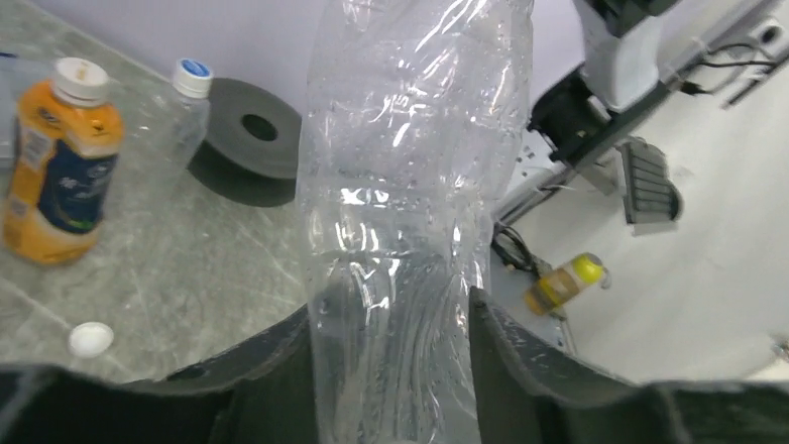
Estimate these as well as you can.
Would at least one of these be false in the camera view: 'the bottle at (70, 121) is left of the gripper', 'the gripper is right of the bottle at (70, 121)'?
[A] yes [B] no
B
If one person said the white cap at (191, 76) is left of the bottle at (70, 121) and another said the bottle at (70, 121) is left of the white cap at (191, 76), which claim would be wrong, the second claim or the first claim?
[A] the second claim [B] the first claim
B
